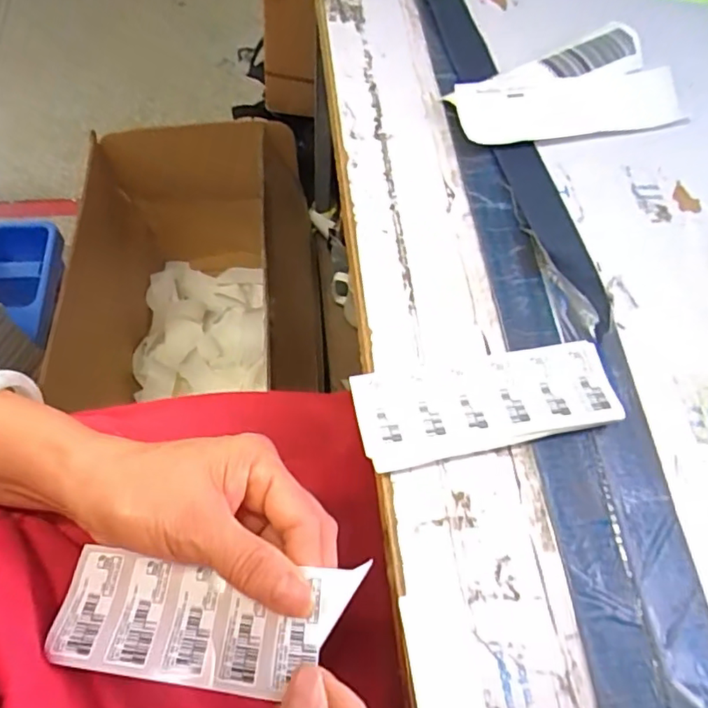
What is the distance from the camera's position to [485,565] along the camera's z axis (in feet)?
0.992

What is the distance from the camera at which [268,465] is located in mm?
260

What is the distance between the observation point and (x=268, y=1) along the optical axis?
90.3cm

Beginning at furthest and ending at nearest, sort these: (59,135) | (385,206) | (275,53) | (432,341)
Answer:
(59,135)
(275,53)
(385,206)
(432,341)

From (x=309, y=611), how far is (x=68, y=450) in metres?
0.130

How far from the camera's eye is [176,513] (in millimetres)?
235

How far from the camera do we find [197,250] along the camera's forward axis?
3.934 feet

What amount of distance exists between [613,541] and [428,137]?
324 millimetres

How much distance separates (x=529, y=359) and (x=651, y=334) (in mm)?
98

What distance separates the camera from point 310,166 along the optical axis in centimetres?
104.1

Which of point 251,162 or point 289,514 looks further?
point 251,162

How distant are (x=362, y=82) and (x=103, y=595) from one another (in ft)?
1.389

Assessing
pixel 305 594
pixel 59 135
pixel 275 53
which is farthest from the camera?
pixel 59 135

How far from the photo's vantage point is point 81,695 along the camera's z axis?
23.7 cm

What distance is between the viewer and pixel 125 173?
1.024m

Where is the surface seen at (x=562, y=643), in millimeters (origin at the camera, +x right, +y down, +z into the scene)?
(107, 150, 287)

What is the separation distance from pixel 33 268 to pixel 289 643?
1.109 meters

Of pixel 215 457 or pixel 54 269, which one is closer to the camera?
pixel 215 457

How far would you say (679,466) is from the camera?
0.335m

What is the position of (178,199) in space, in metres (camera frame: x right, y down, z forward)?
(-0.341, -0.299, 1.077)

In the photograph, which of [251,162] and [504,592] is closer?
[504,592]

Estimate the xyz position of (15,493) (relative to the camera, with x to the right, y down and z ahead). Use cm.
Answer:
(-16.3, 6.7, 26.8)

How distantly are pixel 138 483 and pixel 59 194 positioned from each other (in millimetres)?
1315
